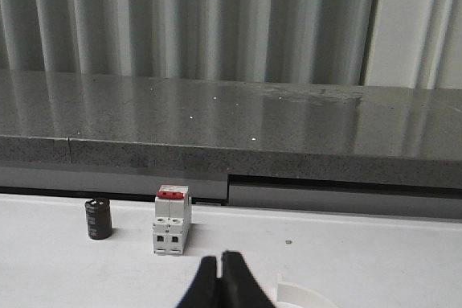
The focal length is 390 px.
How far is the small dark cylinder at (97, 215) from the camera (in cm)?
49.7
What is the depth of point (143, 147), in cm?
55.9
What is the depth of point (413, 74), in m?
1.03
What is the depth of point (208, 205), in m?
0.60
